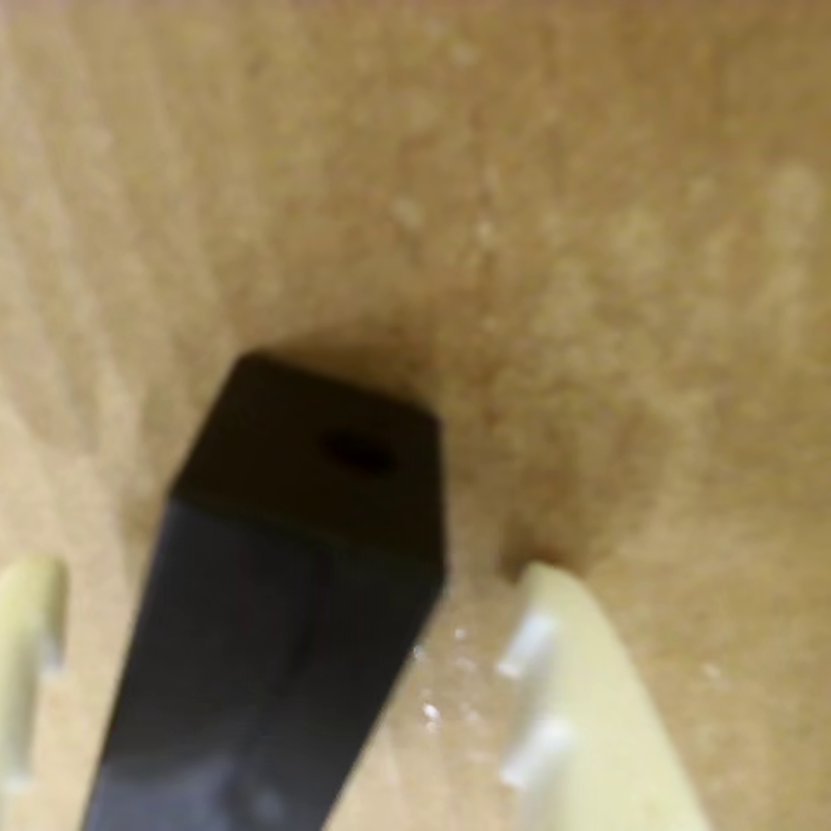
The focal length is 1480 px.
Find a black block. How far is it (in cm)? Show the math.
Location: (298, 572)
Opposite edges: (145, 585), (406, 657)
Span in pixels = √((406 - 145)² + (657 - 585)²) = 271 px
Actual span ≈ 1.6 cm
Distance from the camera = focal length × actual span / span in pixels = 1480 × 1.6 / 271 = 8.7 cm
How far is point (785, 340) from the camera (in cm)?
9.1
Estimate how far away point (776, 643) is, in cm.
10.2
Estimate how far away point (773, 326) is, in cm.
9.1
